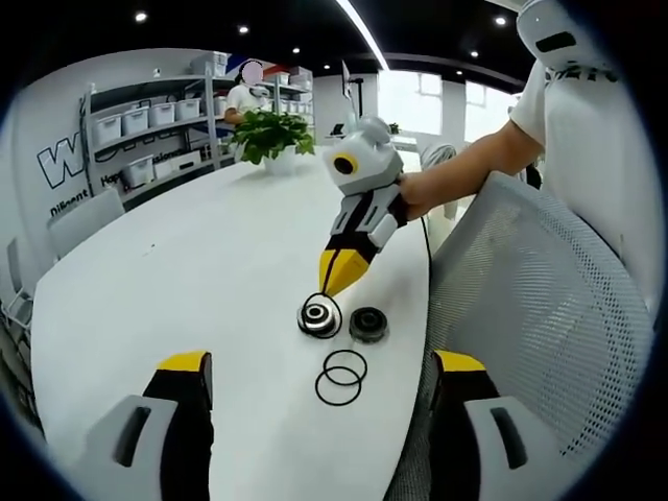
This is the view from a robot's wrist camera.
Input: How far back from the lens is the point at (x=219, y=97), in inches?
Output: 78.2 inches
Input: Determine whether the point at (x=242, y=260) is located at a distance greater than 20 inches from the camera. Return a boolean.
Output: false
Input: Estimate the true distance between the point at (x=219, y=97) and the point at (x=430, y=96). Answer in inches.
Output: 183.1 inches
Input: i need the depth for the point at (x=430, y=96)
Answer in inches.
Output: 155.1 inches
Input: What's the as-the-crow-flies distance from the point at (x=351, y=338) to the point at (x=242, y=260), in inches?
Output: 9.4 inches
